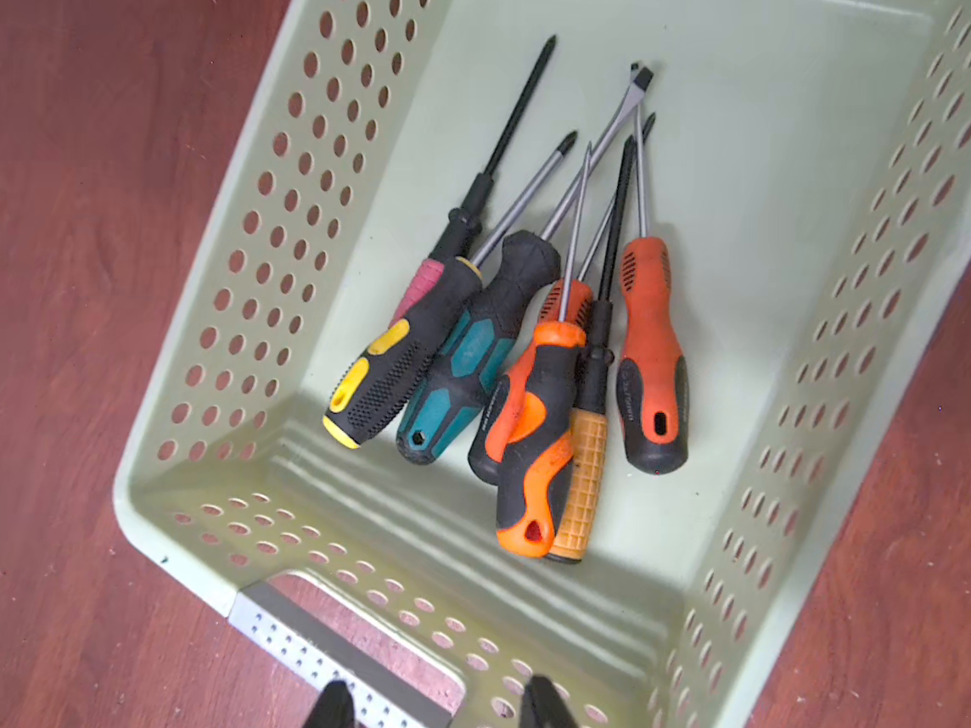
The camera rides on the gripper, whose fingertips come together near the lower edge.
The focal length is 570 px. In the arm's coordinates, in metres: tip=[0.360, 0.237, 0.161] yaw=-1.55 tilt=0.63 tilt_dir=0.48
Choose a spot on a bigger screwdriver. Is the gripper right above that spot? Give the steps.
Bigger screwdriver: pixel (381, 378)
Going straight down, the gripper lands at: (556, 568)
Offset right in the image ≈ -0.064 m
Offset up in the image ≈ 0.067 m
Image right, in the arm's axes = (cos(yaw), sin(yaw)) = (cos(-1.55), sin(-1.55)) = (0.021, -1.000)
Image up, in the arm's axes = (-sin(yaw), cos(yaw)) = (1.000, 0.021)
Move = offset right · image right + offset up · image up = -0.064 · (0.021, -1.000) + 0.067 · (1.000, 0.021) = (0.066, 0.065) m
Goal = tip + move = (0.360, 0.237) + (0.066, 0.065) = (0.426, 0.302) m
Distance to move = √(0.066² + 0.065²) = 0.093 m
Lined up (within 0.02 m)? 0.093 ≥ 0.02, so no
